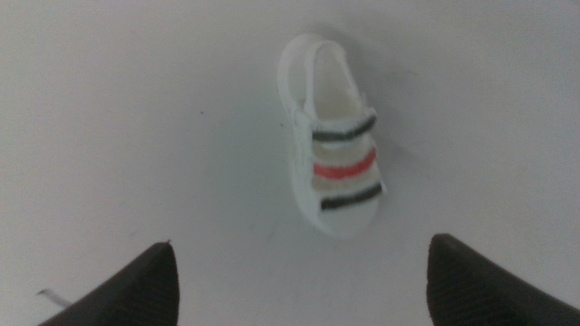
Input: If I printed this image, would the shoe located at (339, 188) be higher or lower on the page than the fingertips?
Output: Higher.
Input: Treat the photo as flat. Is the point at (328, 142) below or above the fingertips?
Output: Above.
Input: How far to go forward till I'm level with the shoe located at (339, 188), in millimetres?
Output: About 122 millimetres.
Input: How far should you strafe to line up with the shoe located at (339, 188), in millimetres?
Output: Right 25 millimetres.
